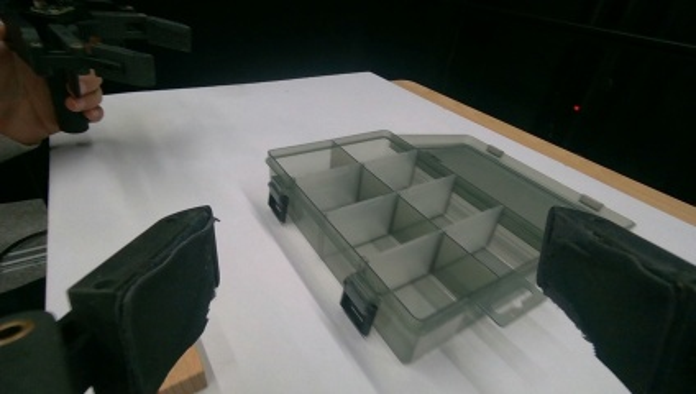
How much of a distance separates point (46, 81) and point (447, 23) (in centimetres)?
133.4

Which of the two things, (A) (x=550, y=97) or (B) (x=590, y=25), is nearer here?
(B) (x=590, y=25)

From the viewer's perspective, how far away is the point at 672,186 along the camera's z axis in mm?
1227

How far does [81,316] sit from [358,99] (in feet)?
1.78

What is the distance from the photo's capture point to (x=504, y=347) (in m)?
0.22

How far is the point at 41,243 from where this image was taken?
1.18 metres

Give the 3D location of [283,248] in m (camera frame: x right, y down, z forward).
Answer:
(-0.048, 0.039, 0.268)

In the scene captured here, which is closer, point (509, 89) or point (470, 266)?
point (470, 266)

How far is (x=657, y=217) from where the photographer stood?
14.05 inches

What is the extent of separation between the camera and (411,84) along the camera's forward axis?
2.383 ft

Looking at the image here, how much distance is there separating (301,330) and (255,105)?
1.202ft

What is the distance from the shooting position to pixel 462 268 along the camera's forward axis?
0.23m

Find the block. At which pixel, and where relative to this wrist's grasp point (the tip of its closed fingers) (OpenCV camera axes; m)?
(184, 373), offset (-0.085, 0.076, 0.054)

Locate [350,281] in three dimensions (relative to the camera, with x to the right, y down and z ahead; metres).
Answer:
(0.002, 0.049, 0.208)

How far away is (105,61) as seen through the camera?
0.851 ft

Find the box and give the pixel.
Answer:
(386,247)

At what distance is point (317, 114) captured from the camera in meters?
0.50

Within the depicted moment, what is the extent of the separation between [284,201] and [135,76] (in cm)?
14.8

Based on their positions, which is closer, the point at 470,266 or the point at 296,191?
the point at 470,266
